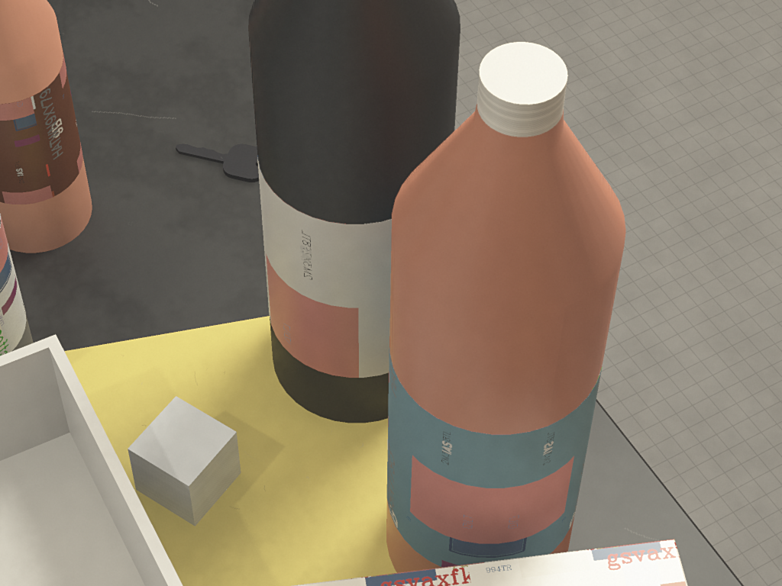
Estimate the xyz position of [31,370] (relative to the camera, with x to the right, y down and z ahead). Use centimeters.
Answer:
(-16.9, 3.6, 80.9)

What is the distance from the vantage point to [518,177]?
59.7 cm

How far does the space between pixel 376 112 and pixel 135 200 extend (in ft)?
0.984

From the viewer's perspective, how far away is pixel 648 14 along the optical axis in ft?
7.388

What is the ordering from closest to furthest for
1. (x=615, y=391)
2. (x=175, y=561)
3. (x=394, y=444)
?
(x=394, y=444) < (x=175, y=561) < (x=615, y=391)

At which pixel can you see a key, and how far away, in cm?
[232, 162], 97.3 cm

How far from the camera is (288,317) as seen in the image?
82.1 centimetres

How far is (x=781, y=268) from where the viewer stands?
1989 millimetres

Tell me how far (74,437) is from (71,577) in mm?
74

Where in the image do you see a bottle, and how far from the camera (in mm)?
(497, 325), 624 mm

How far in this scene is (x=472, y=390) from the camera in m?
0.659

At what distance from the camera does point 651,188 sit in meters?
2.065

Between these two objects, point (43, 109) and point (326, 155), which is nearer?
point (326, 155)

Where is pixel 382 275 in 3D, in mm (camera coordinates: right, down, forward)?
(-4, -8, 777)

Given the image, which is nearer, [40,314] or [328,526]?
[328,526]

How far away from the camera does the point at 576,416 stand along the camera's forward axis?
0.693 metres

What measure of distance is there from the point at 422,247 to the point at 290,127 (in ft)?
0.372

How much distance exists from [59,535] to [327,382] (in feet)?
0.485

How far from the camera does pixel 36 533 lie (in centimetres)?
82.3
